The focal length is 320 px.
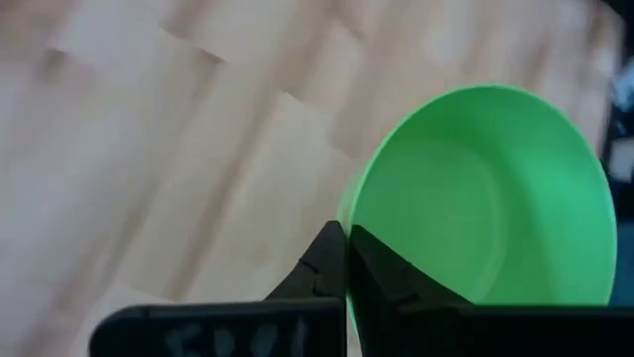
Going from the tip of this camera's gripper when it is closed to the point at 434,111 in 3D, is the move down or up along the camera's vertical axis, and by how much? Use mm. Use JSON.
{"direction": "up", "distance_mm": 48}

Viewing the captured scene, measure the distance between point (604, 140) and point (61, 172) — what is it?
479 mm

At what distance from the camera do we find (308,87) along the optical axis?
0.775 ft

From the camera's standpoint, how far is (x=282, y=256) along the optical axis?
0.218m

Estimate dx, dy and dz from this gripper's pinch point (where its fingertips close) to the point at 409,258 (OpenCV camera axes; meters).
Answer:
(0.029, 0.015, 0.031)

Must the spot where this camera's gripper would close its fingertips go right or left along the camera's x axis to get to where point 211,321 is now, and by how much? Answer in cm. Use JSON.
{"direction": "left", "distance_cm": 2.2}

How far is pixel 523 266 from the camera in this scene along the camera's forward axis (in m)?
0.149

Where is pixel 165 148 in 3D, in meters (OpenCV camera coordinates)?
(-0.097, -0.021, 0.201)

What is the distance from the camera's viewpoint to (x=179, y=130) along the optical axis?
205 mm

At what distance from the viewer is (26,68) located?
0.599 feet

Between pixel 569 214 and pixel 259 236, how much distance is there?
0.555 ft

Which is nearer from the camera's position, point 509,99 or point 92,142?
point 509,99

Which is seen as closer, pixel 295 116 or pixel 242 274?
pixel 242 274

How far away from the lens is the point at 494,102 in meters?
0.127

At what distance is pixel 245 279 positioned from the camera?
8.22 inches

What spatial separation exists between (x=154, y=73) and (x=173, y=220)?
0.310 ft

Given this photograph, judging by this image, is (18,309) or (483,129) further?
(18,309)

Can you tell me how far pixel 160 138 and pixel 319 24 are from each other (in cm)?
14.3

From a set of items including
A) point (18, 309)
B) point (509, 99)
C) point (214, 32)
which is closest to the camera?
point (509, 99)

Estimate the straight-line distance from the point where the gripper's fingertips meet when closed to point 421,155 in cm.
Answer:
5.5

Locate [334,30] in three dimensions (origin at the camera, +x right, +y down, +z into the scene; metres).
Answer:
(0.011, -0.117, 0.248)

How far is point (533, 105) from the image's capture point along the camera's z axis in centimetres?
12.4

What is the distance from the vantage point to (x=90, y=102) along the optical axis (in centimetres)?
19.1

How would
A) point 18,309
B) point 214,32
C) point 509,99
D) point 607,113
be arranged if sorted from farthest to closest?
1. point 607,113
2. point 214,32
3. point 18,309
4. point 509,99

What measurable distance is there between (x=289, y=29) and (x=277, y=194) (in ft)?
0.402

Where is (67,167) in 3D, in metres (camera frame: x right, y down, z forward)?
(-0.146, -0.008, 0.184)
